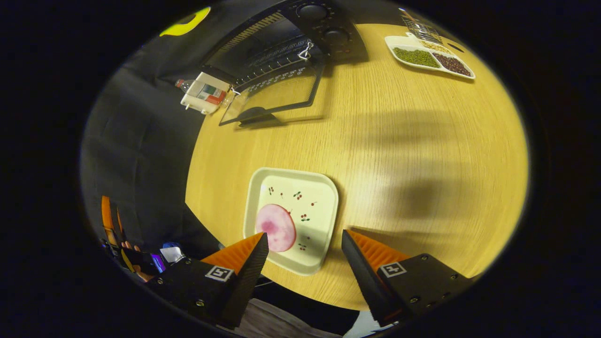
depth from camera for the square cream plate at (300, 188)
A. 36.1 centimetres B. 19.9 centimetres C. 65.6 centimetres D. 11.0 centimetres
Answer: B
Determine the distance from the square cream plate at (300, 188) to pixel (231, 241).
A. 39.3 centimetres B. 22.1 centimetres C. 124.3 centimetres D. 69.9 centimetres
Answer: B
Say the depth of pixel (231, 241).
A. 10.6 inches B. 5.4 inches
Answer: A
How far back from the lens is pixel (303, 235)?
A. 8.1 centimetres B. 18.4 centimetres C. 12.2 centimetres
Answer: B
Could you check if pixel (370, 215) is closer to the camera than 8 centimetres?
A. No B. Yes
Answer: A
